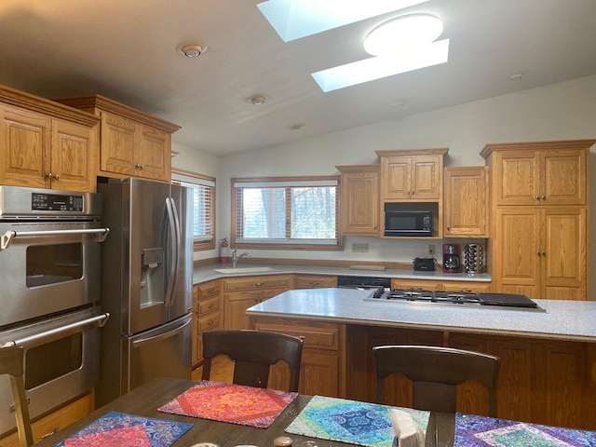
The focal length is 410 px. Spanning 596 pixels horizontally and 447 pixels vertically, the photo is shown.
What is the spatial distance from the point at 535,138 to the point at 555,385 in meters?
3.02

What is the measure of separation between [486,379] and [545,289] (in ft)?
9.40

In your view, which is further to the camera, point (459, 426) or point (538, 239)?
point (538, 239)

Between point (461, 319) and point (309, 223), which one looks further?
point (309, 223)

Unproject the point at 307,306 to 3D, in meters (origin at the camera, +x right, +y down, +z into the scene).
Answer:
(0.06, 0.49, 2.39)

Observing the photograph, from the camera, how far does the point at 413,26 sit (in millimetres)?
2537

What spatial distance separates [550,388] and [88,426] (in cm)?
207

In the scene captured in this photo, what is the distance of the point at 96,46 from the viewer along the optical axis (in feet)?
7.30

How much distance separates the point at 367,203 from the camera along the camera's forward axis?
14.6ft

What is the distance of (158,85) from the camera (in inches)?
111

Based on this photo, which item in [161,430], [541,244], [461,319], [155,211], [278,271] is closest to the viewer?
[161,430]

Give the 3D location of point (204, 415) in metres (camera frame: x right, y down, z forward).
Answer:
(-0.29, 0.59, 1.25)

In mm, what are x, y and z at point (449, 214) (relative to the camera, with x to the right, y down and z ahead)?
(1535, -90, 4168)

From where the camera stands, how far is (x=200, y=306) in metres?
3.71

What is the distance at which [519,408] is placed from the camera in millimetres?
2090

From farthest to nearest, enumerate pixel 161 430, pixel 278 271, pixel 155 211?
pixel 278 271, pixel 155 211, pixel 161 430

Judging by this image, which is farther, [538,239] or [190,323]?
[538,239]

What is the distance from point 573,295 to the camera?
3689 millimetres

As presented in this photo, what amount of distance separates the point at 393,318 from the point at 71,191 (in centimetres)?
189

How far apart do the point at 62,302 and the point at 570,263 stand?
4.00 meters

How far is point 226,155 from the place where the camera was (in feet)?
17.2

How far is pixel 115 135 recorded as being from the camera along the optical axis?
266 cm

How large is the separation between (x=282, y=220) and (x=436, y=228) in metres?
1.83
